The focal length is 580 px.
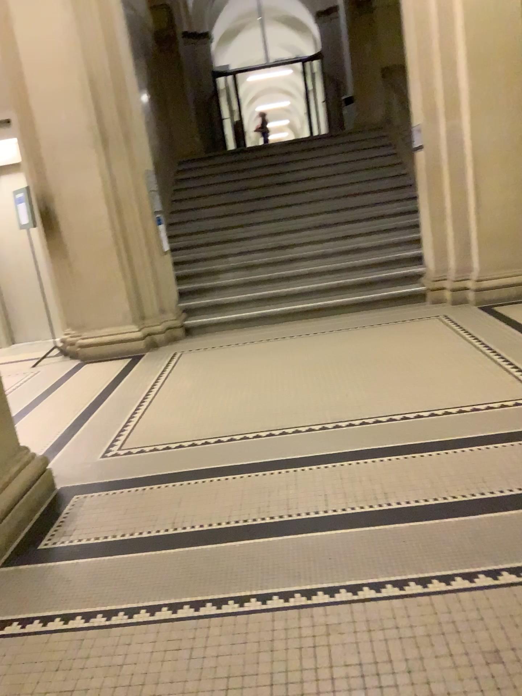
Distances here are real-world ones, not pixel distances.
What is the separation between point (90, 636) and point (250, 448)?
149cm

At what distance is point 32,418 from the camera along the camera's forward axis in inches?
172

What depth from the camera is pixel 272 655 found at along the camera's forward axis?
1.78 m

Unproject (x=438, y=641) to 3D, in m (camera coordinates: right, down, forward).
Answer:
(0.53, 0.90, 1.73)

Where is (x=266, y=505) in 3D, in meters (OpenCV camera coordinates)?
(0.03, 0.76, 2.66)

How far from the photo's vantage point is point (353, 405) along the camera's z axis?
3711mm

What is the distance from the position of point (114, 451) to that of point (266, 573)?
5.45 feet

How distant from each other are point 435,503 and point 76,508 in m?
1.73

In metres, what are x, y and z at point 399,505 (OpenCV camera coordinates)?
(0.60, 0.71, 2.48)

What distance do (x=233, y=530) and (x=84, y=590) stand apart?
64 cm

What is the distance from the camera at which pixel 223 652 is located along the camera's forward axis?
1.82 m

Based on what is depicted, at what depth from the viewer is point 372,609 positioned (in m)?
1.90

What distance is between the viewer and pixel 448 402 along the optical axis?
11.5 ft

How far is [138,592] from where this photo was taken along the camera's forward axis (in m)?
2.16

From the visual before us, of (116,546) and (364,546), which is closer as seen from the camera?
(364,546)

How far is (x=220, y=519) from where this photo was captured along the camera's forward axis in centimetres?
260

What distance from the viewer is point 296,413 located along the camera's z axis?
3.71 metres

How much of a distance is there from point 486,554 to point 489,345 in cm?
263

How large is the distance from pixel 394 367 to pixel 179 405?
5.24 feet
